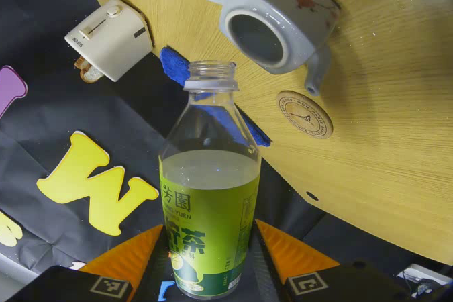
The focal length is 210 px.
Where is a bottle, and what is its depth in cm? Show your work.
Pixel: (210, 154)
Edge pixels: (160, 180), (258, 180)
Span in the image = 258 - 160 = 98 px
Real span ≈ 5.2 cm
Distance from the camera = focal length * real span / span in the image = 210 * 5.2 / 98 = 11.1 cm
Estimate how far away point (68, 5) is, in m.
0.45
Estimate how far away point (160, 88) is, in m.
0.57
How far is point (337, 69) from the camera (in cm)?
16.4
